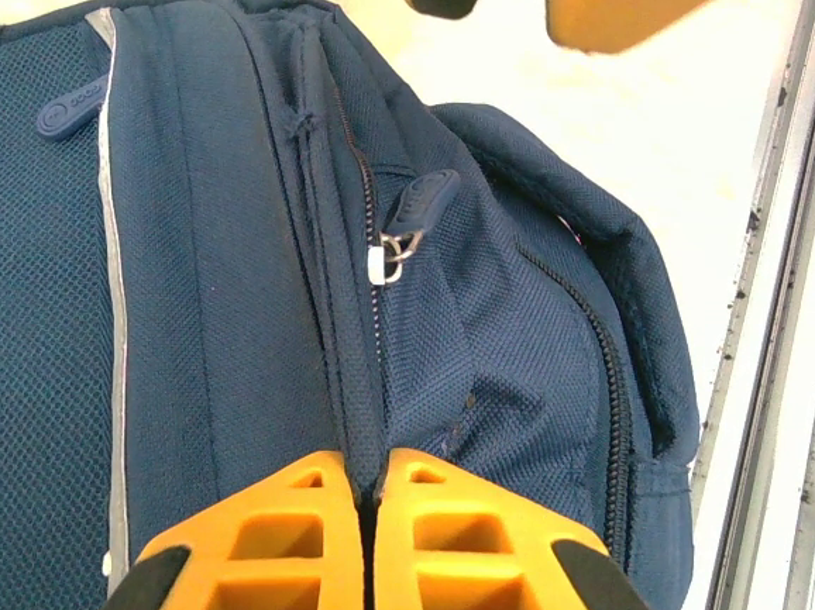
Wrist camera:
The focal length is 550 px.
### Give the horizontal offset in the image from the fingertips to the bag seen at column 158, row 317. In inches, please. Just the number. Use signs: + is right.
-1.9

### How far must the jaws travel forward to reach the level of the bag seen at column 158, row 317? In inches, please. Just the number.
1.7

